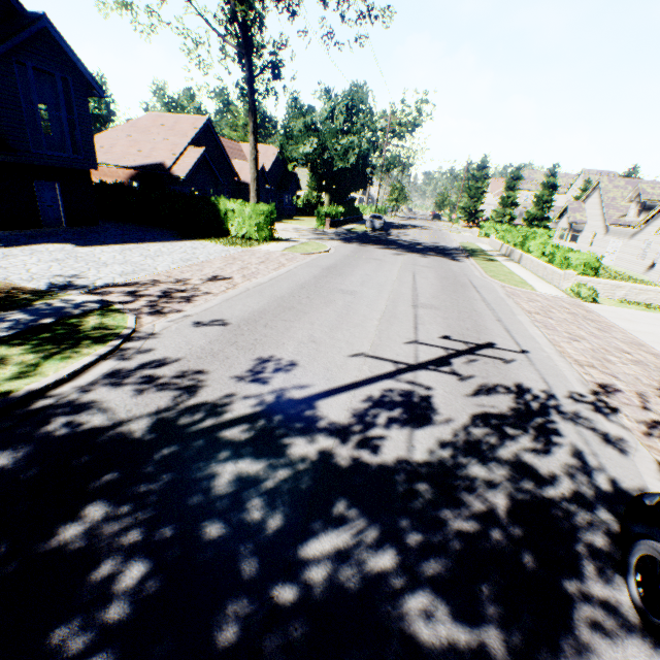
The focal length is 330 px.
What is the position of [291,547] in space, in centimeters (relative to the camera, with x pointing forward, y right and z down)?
(321, -38, 211)

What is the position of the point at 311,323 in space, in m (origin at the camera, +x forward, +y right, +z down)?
(8.68, -0.47, -0.18)

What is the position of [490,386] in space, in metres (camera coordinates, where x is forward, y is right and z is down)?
(6.58, 3.20, 1.12)

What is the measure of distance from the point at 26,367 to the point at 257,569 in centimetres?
508

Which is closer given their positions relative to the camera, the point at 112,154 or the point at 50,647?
the point at 50,647

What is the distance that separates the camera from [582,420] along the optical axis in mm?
5789

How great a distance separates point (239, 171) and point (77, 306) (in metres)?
30.4

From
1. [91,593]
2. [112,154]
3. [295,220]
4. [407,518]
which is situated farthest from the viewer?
[295,220]

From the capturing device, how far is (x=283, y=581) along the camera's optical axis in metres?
2.92

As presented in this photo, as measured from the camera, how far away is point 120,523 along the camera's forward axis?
3244mm

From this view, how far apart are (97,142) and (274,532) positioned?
33.4m

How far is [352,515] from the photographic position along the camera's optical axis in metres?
3.60

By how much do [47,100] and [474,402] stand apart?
82.8 feet

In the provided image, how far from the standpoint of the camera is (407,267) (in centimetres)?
1769

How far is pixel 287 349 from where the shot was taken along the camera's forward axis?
23.4 ft

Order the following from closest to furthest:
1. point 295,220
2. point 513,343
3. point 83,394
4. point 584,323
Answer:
point 83,394 → point 513,343 → point 584,323 → point 295,220

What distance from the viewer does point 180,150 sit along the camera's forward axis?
24594 mm

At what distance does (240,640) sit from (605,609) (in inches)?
127

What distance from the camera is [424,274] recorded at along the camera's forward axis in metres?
16.3

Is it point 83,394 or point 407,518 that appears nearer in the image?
point 407,518

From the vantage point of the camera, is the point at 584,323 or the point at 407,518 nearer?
the point at 407,518

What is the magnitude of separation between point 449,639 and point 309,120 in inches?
1599

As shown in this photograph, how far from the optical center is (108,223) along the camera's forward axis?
20.9 m
